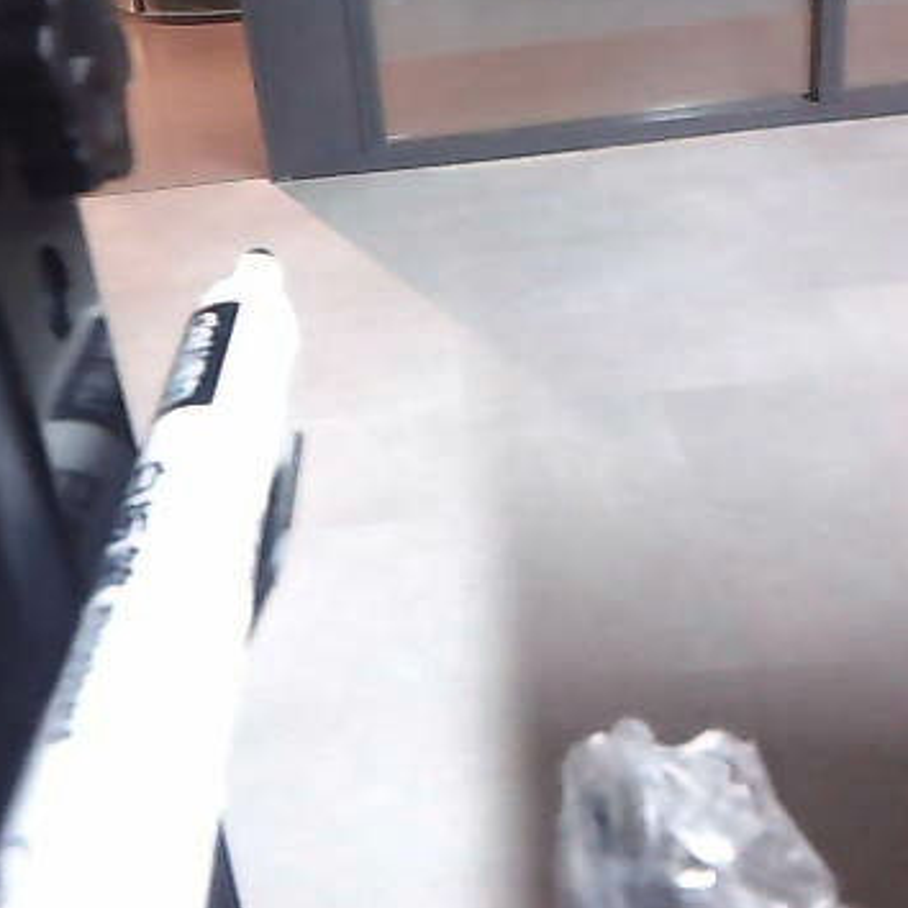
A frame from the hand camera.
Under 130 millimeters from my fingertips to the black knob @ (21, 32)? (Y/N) Y
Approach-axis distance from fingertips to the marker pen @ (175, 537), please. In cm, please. 2.1
